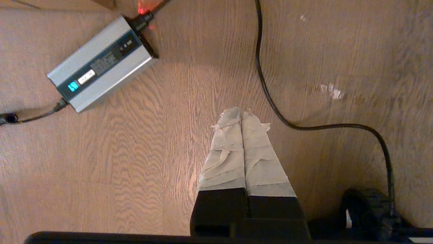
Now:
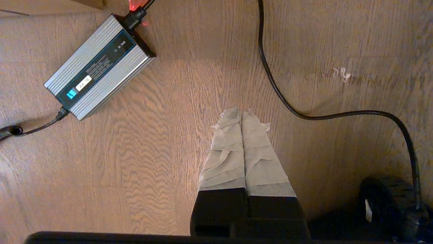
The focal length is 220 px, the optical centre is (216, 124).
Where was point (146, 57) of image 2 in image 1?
[149, 58]
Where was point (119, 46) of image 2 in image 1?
[126, 45]
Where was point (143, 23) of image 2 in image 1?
[150, 26]
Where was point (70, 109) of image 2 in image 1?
[69, 101]
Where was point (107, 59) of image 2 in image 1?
[112, 56]
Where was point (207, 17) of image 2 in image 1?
[210, 27]
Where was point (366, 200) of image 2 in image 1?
[347, 209]
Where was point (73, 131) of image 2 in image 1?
[69, 124]
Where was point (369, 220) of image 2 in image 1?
[349, 227]
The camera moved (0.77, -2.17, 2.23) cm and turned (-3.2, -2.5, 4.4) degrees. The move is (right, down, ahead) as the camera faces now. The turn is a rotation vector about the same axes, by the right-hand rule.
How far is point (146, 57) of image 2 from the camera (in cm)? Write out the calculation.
In image 1: (149, 58)
Lens distortion: small
Corrected for the turn = (149, 58) rotated by (3.2, 2.5, -4.4) degrees = (153, 50)
Disparity in x = 153 - 146 = 7 px, too small to triangulate
Depth ≈ 42.4 cm
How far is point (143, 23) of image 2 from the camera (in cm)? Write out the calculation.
In image 1: (150, 26)
Lens distortion: small
Corrected for the turn = (150, 26) rotated by (3.2, 2.5, -4.4) degrees = (151, 17)
Disparity in x = 151 - 143 = 8 px, too small to triangulate
Depth ≈ 45.1 cm
